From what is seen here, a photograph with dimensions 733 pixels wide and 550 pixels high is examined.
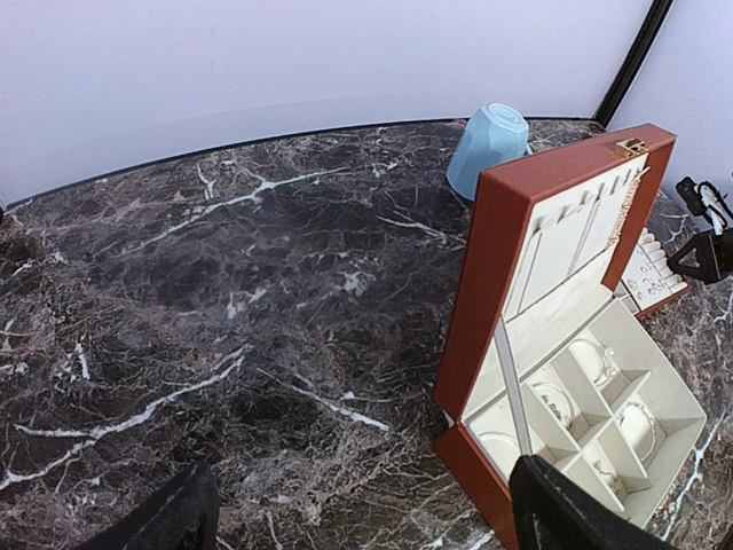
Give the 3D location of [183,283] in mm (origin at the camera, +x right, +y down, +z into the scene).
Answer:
(-163, 7, 348)

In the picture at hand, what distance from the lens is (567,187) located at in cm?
15.3

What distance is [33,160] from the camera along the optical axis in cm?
37.1

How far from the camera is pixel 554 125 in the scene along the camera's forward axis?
66.0 cm

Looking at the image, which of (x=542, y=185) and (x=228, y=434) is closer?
(x=542, y=185)

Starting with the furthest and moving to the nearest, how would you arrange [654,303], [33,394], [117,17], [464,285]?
[654,303] > [117,17] > [33,394] > [464,285]

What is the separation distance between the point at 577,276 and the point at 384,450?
20.6 cm

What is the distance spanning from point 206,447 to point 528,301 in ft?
0.844

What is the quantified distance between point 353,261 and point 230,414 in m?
0.187

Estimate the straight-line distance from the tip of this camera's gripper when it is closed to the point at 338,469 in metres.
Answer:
0.203

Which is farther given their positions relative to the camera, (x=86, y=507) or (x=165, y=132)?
(x=165, y=132)

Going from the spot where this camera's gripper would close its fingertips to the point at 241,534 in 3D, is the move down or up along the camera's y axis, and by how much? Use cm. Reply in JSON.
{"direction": "down", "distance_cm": 13.1}

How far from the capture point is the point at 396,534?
0.810ft

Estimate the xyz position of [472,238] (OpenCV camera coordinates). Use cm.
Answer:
(5.2, -1.7, 17.2)

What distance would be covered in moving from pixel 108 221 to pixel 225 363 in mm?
226

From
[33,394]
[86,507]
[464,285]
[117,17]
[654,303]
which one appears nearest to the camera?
[464,285]

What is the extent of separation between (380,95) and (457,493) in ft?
1.671

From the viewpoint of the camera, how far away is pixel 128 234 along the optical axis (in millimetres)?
371

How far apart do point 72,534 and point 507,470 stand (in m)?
0.353

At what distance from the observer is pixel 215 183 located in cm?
43.0

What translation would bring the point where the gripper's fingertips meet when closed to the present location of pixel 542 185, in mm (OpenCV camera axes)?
(74, -92, 55)

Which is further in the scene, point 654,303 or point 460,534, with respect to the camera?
point 654,303

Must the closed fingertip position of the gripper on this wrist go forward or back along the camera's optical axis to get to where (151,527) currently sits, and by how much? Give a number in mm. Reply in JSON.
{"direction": "back", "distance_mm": 31}

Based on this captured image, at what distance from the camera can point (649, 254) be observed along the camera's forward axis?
45.3 cm

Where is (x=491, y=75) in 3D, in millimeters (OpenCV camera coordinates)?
(226, -336, 572)

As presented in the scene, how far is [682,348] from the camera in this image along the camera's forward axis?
1.262 ft

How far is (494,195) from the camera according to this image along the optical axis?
0.151 meters
